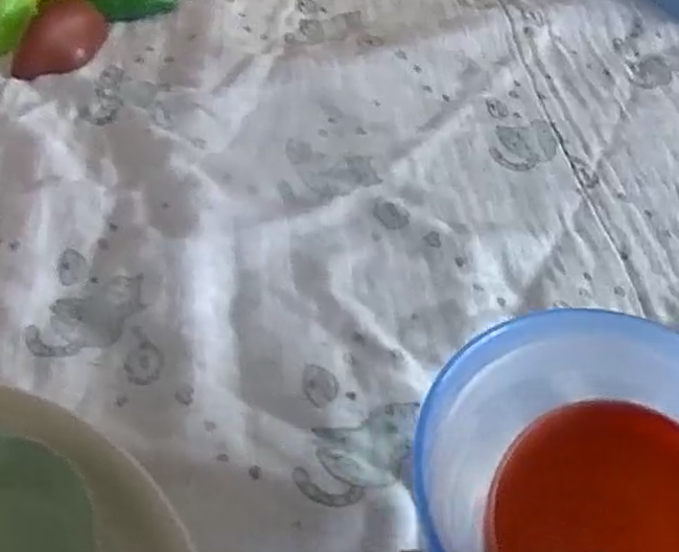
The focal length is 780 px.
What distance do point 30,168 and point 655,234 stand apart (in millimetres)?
275

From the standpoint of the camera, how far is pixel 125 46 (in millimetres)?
383

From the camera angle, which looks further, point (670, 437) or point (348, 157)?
point (348, 157)

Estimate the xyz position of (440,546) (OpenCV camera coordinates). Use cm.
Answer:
(1.9, 5.3, 14.4)

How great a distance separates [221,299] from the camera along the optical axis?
0.892 feet

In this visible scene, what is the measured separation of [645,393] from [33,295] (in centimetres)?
20.9

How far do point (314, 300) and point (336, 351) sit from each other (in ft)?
0.08

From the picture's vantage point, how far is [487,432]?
0.541ft

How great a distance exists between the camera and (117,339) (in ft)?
0.84

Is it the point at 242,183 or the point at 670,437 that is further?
the point at 242,183

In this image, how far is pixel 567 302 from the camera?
0.29 m

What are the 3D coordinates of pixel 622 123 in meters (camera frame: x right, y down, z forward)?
(0.145, -0.083, 0.385)

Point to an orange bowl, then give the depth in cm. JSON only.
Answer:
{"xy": [601, 506], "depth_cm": 15.6}

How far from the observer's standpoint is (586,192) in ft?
1.12

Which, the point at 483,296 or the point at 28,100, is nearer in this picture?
the point at 483,296

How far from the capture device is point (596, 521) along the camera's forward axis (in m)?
0.15

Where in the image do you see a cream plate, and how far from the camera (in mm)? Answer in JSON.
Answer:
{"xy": [5, 414], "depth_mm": 215}

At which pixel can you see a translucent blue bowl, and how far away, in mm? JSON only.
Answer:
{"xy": [465, 444], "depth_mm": 162}

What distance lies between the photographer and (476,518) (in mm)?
154
